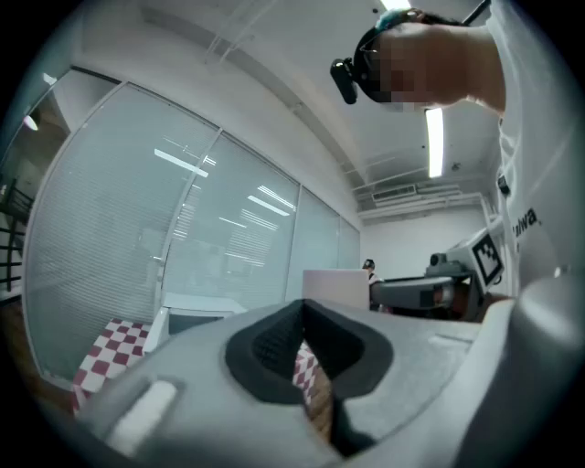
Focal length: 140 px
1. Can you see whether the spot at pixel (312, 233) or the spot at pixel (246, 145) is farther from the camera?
spot at pixel (312, 233)
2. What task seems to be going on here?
Not clear, perhaps handheld gripper recording
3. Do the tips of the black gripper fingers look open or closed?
The fingertips look closed, meeting at a point.
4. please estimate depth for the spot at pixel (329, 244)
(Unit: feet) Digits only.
7.6
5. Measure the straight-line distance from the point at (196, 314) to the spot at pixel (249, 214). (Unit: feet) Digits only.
3.2
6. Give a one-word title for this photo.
Workspace
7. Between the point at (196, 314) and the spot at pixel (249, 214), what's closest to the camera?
point at (196, 314)
